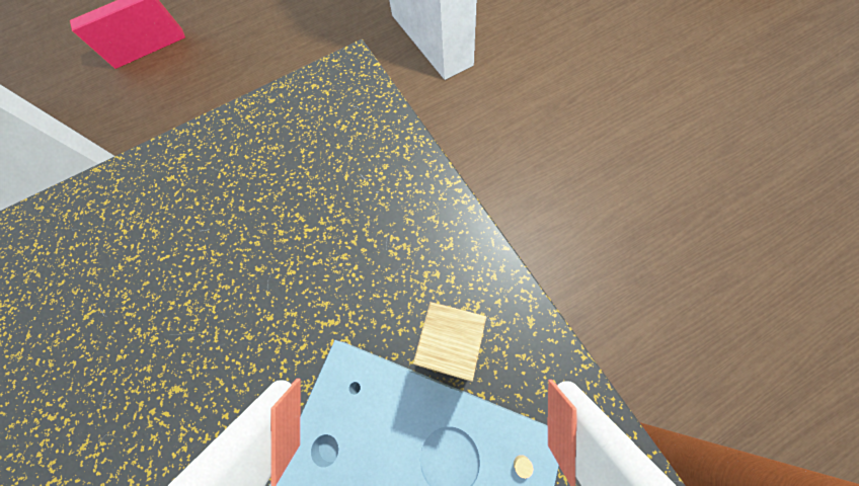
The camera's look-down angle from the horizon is 68 deg.
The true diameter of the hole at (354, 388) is 0.9 cm.
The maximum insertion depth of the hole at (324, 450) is 1.4 cm.
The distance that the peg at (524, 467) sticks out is 0.8 cm.
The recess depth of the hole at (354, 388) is 1.6 cm.
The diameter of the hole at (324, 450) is 2.0 cm.
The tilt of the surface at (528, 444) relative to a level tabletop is 0 deg.
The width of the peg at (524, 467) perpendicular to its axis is 1.1 cm.
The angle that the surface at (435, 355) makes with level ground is 0 deg.
